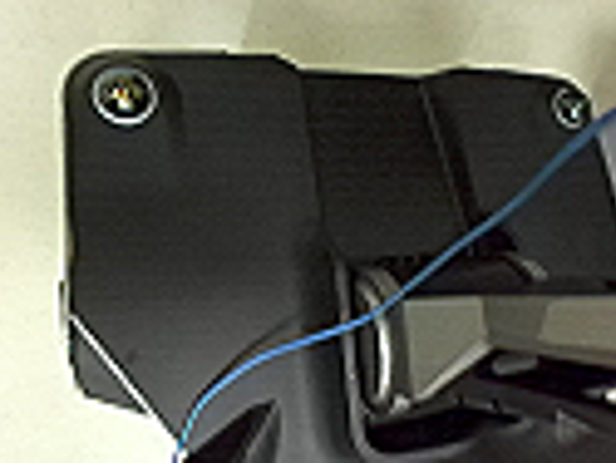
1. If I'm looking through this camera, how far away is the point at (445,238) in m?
Depth: 0.508 metres.
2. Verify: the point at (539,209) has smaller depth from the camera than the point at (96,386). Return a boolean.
false
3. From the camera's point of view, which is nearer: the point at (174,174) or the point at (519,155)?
The point at (174,174).
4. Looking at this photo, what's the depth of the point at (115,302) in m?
0.393 metres, roughly.
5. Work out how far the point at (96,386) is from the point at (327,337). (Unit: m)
approx 0.201 metres
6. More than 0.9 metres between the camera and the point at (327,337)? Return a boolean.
false
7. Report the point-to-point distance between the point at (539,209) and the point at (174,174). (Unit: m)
About 0.416 metres apart.
